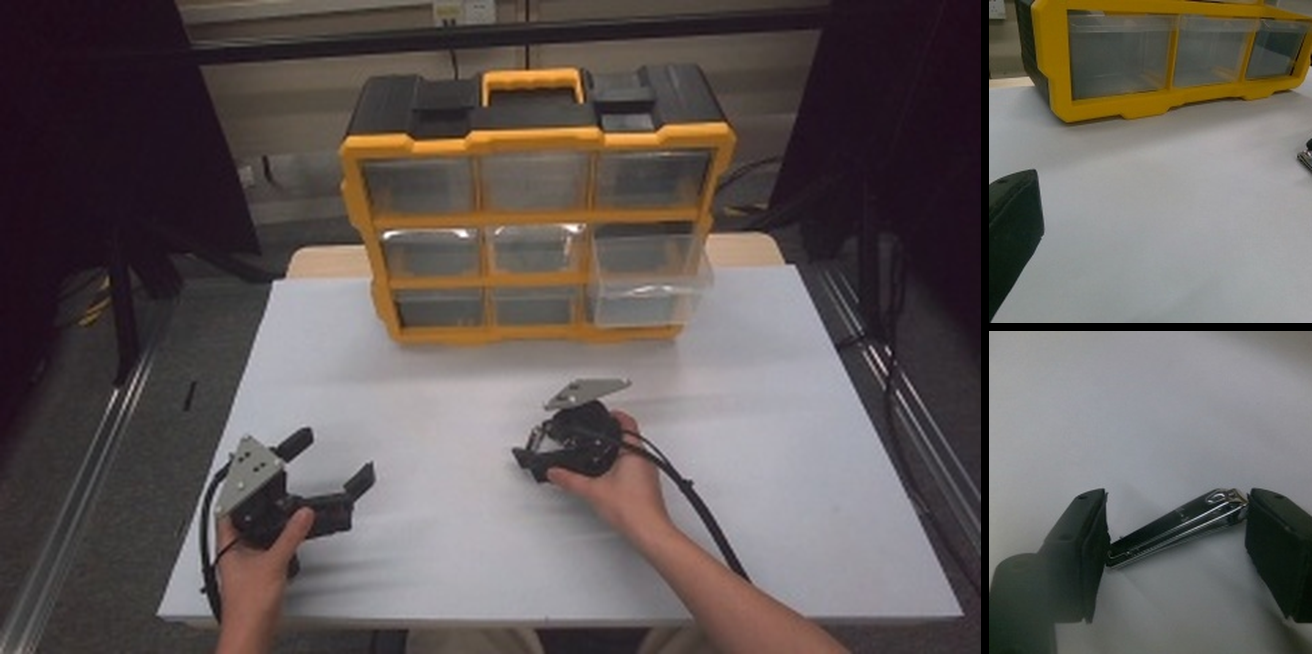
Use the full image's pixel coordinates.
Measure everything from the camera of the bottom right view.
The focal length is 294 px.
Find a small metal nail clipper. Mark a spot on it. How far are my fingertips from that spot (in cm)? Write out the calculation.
Where the fingertips would meet: pixel (1174, 509), depth: about 11.2 cm
Small metal nail clipper: pixel (1172, 530), depth: about 10.7 cm
Forward = object depth - fingertip depth = 10.7 - 11.2 = -0.5 cm
Right of the fingertips: about -0.1 cm
Down from the fingertips: about 0.8 cm
Straight-line distance = sqrt(forward^2 + right^2 + down^2) = sqrt((-0.5)^2 + (-0.1)^2 + 0.8^2) = 0.9 cm
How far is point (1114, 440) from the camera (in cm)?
13.9
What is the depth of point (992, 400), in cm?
16.5
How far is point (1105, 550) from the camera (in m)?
0.103
